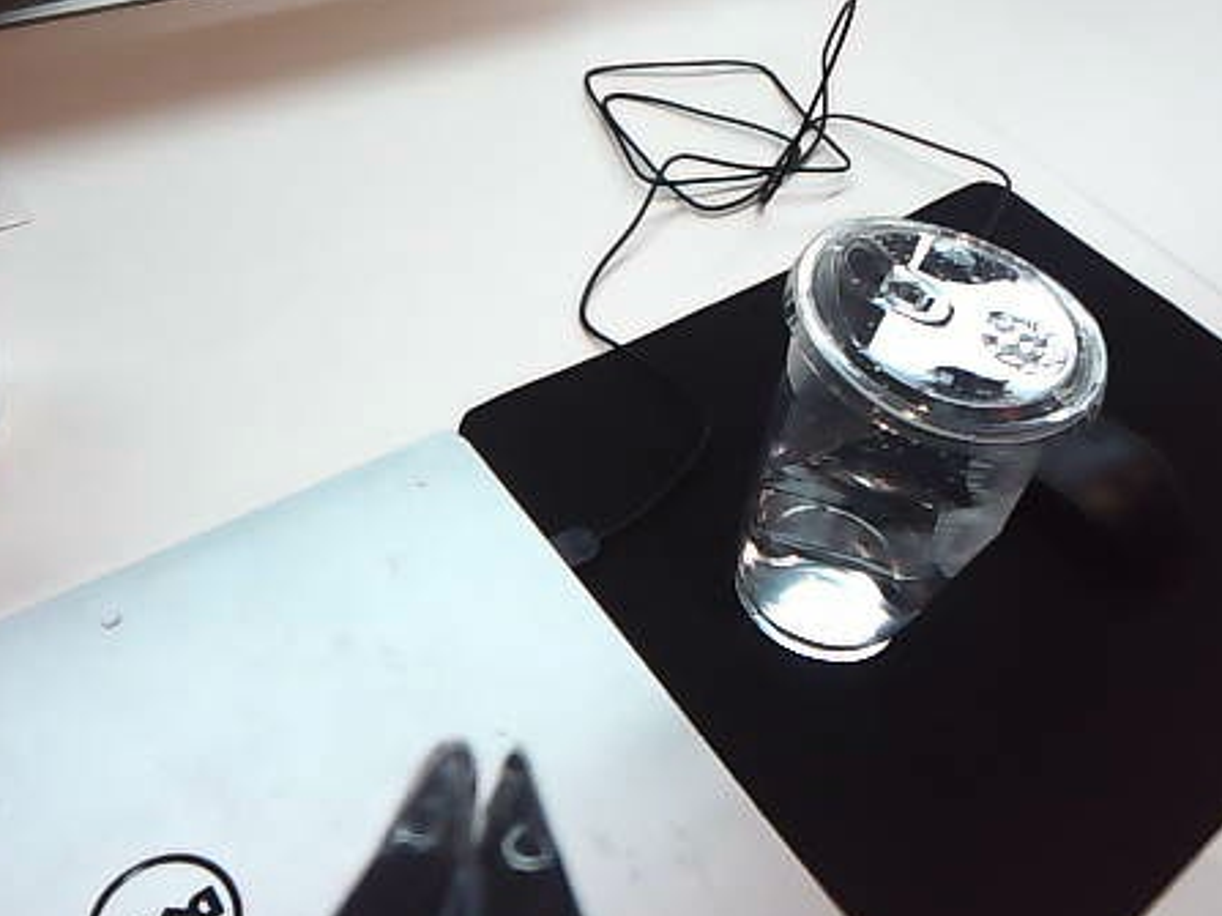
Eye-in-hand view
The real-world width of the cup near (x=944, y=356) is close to 78 mm.
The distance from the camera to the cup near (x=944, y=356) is 357 mm.
